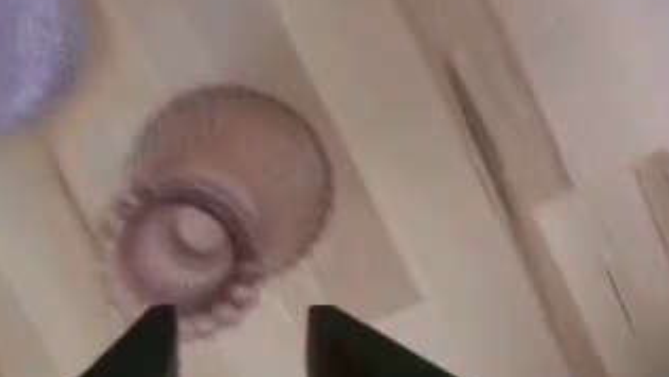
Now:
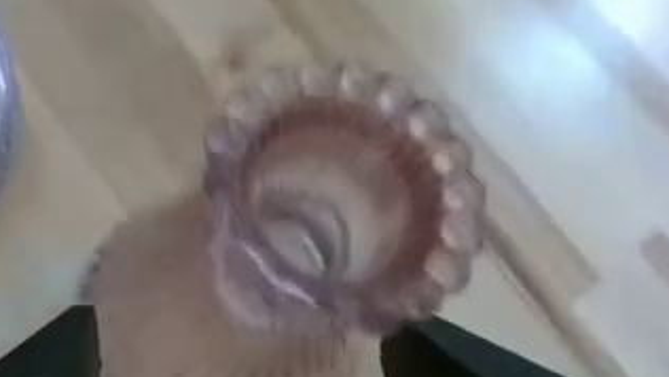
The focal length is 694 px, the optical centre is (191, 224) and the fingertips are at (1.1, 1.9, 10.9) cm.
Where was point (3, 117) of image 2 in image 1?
[60, 59]
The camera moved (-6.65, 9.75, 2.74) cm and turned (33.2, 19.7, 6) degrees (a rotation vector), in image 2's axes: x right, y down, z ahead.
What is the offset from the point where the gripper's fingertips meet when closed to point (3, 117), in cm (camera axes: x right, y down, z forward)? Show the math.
In image 1: (60, 59)
Lens distortion: small
Corrected for the turn = (60, 59) rotated by (-33.2, -19.7, -6) degrees = (-232, 517)
Disparity in y = 517 - 117 = 400 px
Pixels from centre = 517 - 224 = 293 px
Depth = (focal length · move down - pixels from centre · move ahead) / disparity = (694 · 9.75 - 293 · 2.74) / 400 = (6766.5 - 802.82) / 400 = 5963.68 / 400 = 14.9 cm
Right of the camera = (x - centre x) · depth / focal length = (3 - 191) · 14.9 / 694 = -4.0 cm
Down from the camera = (y - centre y) · depth / focal length = (117 - 224) · 14.9 / 694 = -2.3 cm
From the fingertips = (right, down, depth) - fingertips = (-4.0, -2.3, 14.9) - (1.1, 1.9, 10.9) = (-5.1, -4.2, 4.0) cm
Between the fingers? no
